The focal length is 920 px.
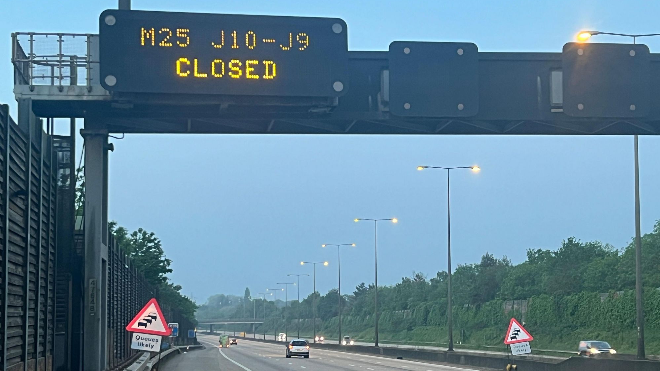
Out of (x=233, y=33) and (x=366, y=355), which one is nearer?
(x=233, y=33)

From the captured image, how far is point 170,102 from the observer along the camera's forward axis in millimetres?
15900

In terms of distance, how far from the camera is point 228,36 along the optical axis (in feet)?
50.4

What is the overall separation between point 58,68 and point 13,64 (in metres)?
0.77

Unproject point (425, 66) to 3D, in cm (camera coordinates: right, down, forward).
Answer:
(182, -226, 1743)

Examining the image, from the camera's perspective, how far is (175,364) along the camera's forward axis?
51129 millimetres

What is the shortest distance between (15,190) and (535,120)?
10.1 m

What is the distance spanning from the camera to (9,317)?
12441 mm

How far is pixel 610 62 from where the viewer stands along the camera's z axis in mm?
18093

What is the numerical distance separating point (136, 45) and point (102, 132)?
2836mm

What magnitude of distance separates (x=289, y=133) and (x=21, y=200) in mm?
6399

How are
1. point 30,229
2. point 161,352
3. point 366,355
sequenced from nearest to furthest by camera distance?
point 30,229 < point 161,352 < point 366,355

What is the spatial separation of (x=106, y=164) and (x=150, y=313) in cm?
740

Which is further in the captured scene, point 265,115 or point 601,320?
point 601,320

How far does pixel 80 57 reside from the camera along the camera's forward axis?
16396 mm

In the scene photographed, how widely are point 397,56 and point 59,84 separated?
623cm

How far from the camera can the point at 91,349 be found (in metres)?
17.8

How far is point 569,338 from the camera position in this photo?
256 ft

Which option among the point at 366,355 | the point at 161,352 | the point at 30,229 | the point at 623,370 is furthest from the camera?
the point at 366,355

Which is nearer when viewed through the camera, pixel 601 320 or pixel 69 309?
pixel 69 309

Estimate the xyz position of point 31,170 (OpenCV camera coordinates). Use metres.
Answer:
(-4.72, -0.24, 14.46)

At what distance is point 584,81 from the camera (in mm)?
17967

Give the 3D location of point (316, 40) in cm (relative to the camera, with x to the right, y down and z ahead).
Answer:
(-23, -252, 1593)
